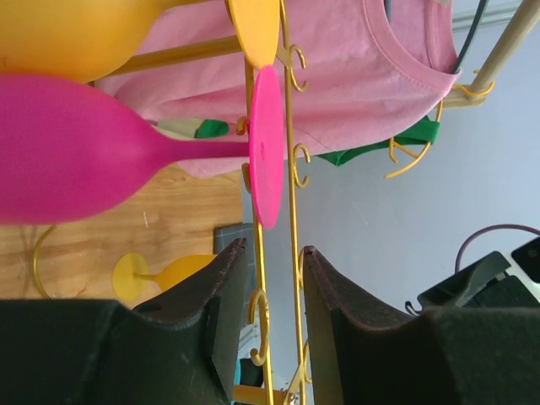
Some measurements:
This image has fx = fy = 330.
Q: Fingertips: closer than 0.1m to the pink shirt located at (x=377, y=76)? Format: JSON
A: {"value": false}
